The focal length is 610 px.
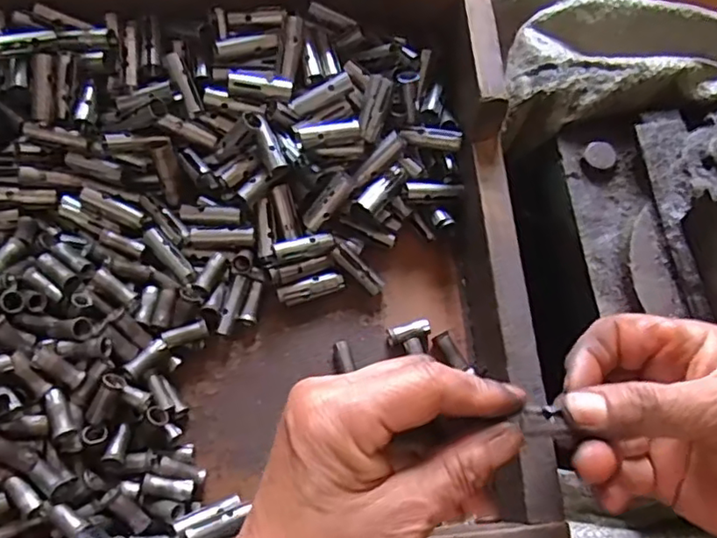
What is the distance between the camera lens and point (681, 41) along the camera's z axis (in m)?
0.382

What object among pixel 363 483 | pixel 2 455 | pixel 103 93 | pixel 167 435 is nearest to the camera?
pixel 363 483

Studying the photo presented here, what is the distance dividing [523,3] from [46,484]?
16.00 inches

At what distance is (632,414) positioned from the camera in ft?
0.759

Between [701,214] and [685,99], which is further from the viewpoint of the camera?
[685,99]

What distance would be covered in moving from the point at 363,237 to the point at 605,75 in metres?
0.175

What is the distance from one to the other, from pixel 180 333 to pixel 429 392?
0.174 meters

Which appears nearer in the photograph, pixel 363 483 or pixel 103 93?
pixel 363 483

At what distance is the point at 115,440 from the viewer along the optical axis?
310 millimetres

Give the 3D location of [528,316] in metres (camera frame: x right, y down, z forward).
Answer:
(0.088, 0.025, 0.314)

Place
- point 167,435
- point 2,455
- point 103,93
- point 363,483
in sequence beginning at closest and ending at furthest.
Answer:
point 363,483 → point 2,455 → point 167,435 → point 103,93

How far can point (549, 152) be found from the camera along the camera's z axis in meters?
0.394

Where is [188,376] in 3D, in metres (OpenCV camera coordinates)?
(-0.098, 0.062, 0.350)

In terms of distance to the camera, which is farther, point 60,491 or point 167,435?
point 167,435

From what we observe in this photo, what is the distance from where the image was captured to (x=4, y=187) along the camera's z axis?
1.152 feet

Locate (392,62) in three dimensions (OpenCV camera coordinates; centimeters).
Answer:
(2.0, -12.4, 36.5)

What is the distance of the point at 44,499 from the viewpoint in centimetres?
28.7

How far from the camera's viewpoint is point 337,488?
20.3cm

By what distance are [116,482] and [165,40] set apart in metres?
0.253

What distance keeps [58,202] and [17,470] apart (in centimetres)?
15.1

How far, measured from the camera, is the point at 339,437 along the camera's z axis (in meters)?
0.204

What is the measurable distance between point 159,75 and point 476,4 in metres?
0.189

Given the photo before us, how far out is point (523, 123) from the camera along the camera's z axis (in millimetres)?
390
